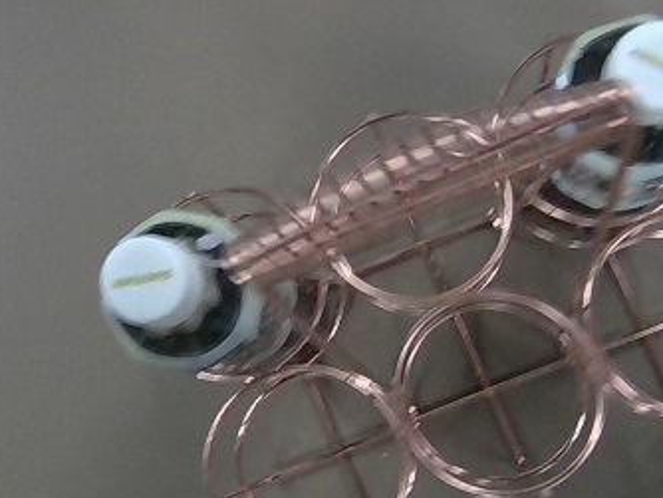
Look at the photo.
checking depth order, the spot at pixel <384, 213> or the spot at pixel <550, 42> nearer the camera?

The spot at pixel <384, 213> is the nearer one.

So how far away from us is the spot at pixel <76, 104> in this picture?

The depth is 54.9 centimetres.

What's the distance from my viewpoint to the spot at pixel <237, 143>?

Its depth is about 53.1 centimetres.

Find the depth of the spot at pixel <40, 10>.

Somewhere near 56.4 centimetres.

Give the depth of the spot at pixel <46, 391> relative to the camera.

The camera is 51.8 centimetres from the spot at pixel <46, 391>.

